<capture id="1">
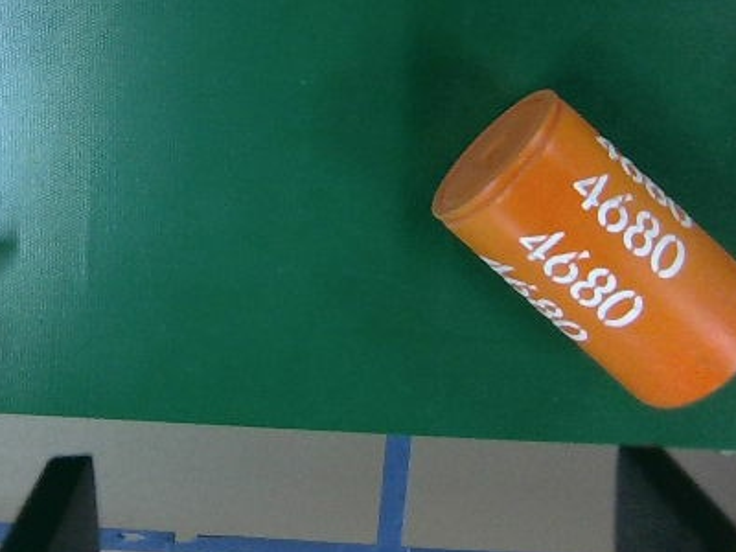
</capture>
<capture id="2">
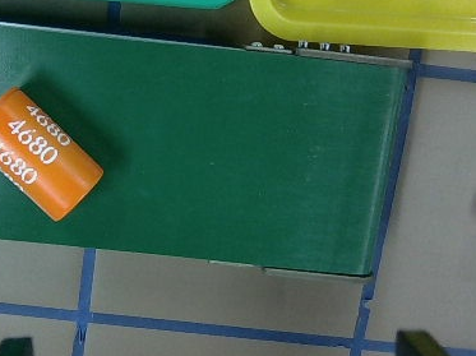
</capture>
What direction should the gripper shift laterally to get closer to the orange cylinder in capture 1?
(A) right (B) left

A

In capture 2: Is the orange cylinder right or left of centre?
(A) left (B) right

A

